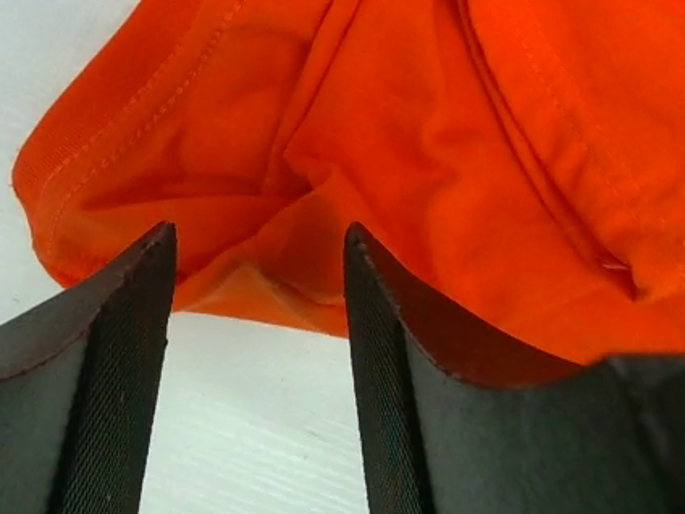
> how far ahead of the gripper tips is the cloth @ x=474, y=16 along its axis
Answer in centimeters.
Projected onto the approach axis, the distance from the fingertips to the cloth @ x=474, y=16 comes to 6.2 cm.
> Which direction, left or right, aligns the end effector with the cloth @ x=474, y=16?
The cloth @ x=474, y=16 is positioned to the gripper's right.
